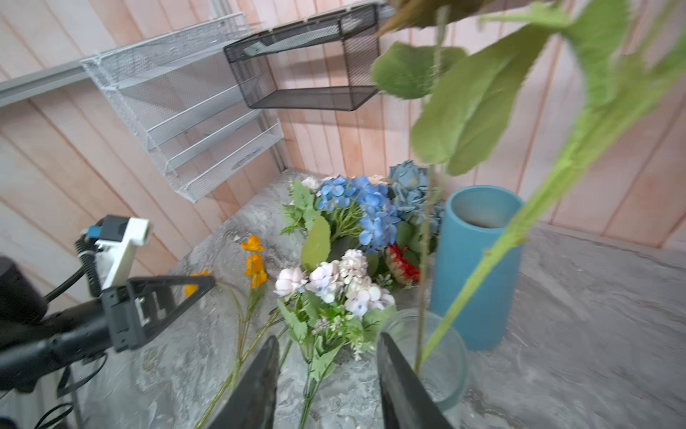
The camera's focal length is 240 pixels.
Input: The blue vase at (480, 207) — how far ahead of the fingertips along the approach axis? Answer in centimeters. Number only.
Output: 18.5
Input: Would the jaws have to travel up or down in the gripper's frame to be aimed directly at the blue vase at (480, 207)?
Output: down
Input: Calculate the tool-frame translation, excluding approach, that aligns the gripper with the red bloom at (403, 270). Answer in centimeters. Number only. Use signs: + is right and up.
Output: (13.3, -17.6)
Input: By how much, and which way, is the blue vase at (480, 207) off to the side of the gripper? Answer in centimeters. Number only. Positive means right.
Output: 18.2
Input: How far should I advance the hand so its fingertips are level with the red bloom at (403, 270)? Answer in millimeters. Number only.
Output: 252
